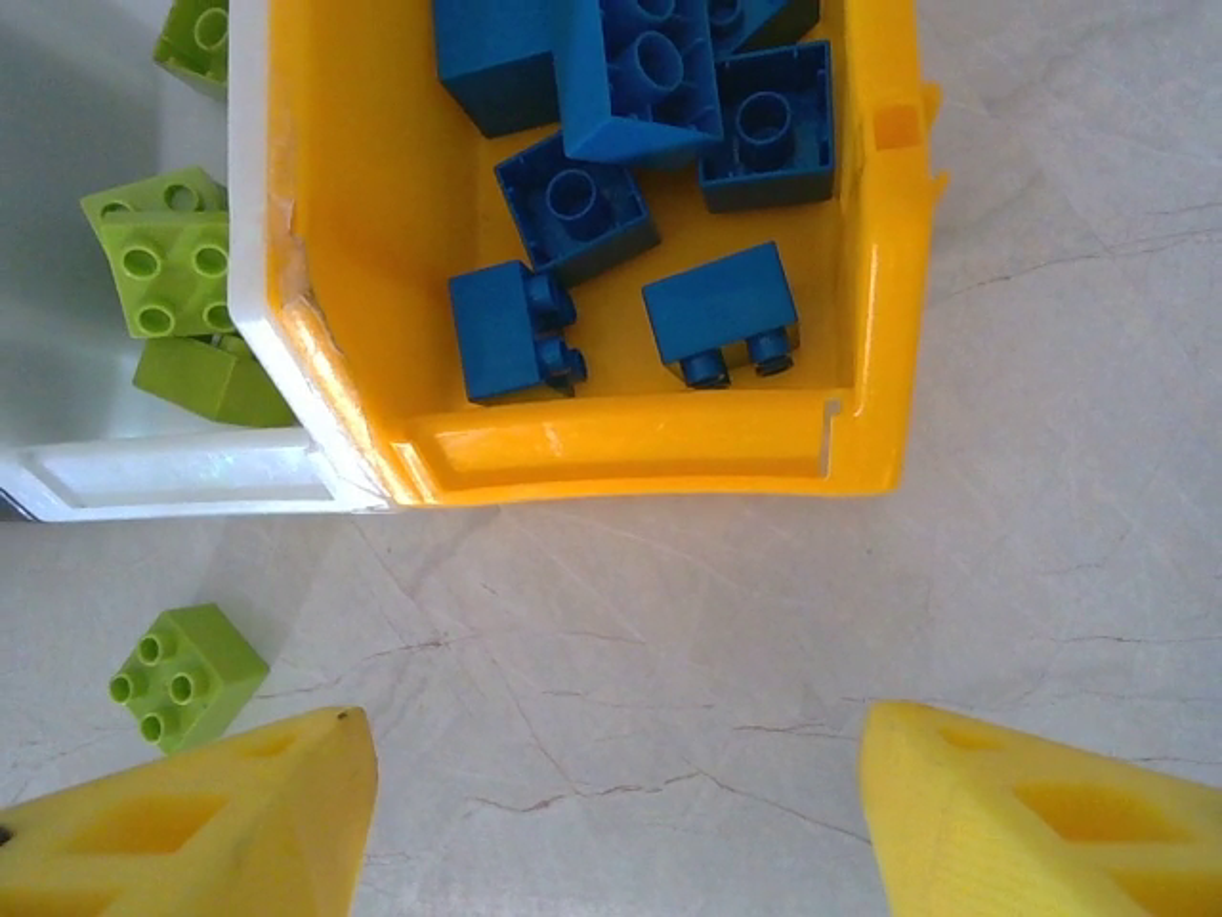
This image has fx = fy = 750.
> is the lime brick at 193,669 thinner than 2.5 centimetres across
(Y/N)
N
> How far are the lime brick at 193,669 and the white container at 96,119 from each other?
about 17.4 centimetres
